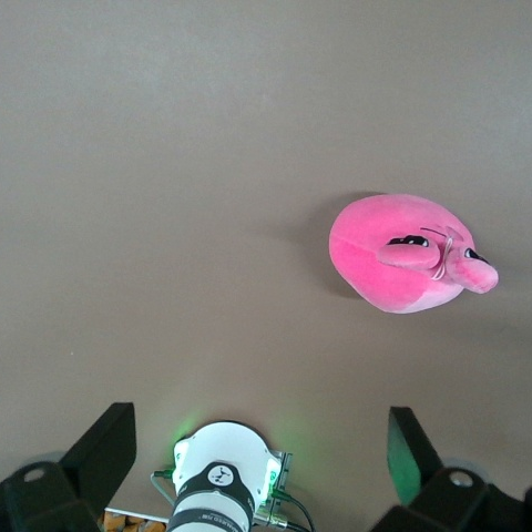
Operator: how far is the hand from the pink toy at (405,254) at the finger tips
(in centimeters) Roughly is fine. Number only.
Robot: 30
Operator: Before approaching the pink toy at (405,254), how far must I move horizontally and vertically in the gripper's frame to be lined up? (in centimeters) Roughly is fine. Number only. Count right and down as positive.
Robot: [13, -6]
